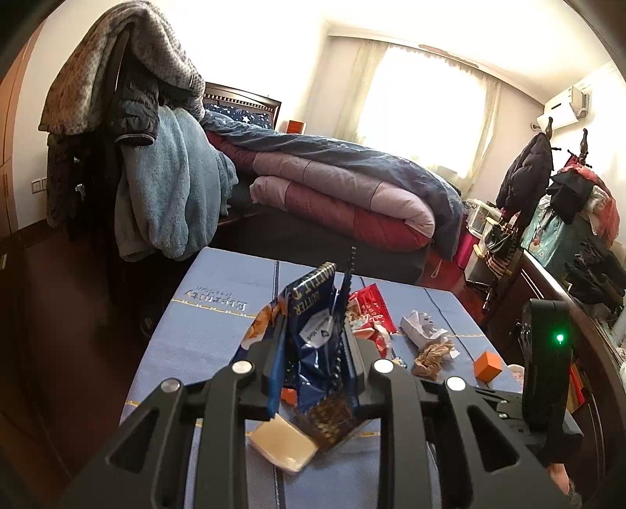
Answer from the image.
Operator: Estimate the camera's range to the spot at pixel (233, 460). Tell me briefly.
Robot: Looks like 1.5 inches.
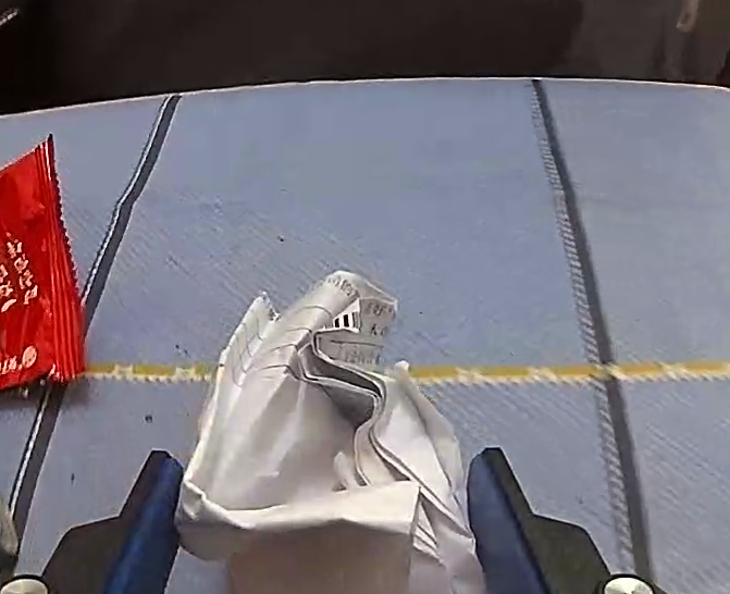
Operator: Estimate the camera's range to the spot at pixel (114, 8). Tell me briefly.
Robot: Looks like 21.8 inches.
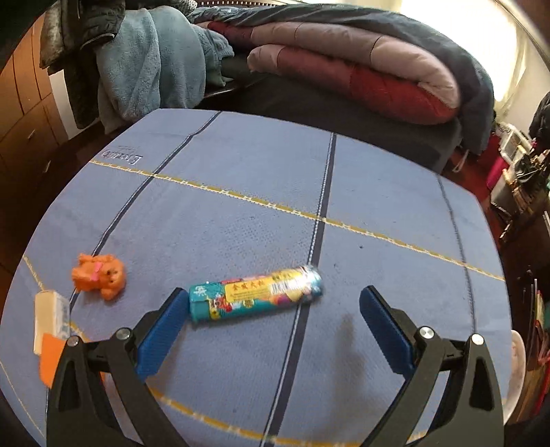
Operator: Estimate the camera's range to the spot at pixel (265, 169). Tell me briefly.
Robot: Looks like 7.8 inches.
